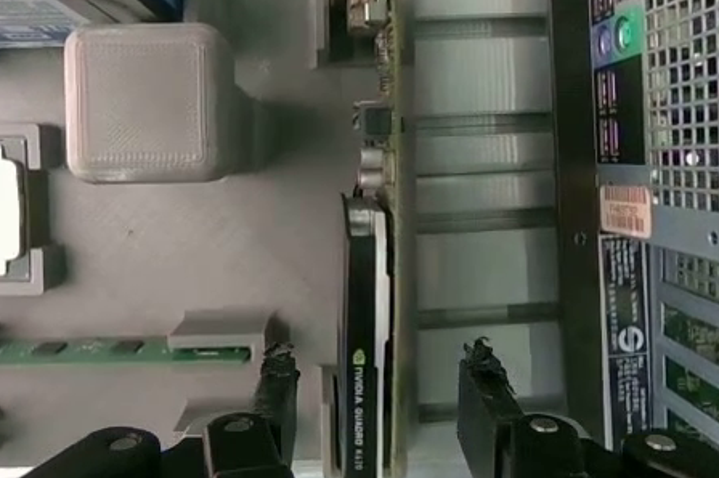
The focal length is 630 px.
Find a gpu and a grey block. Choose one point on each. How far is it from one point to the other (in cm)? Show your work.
Gpu: pixel (366, 321), depth ≈ 18.0 cm
Grey block: pixel (146, 100), depth ≈ 11.1 cm
Difference in the image plane ≈ 6.8 cm
Depth difference = 18.0 - 11.1 = 6.9 cm
Total distance = √(difference in the image plane² + depth difference²) = √(6.8² + 6.9²) = 9.7 cm
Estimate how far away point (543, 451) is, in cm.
9.5
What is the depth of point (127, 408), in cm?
25.4
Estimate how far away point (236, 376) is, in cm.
25.4
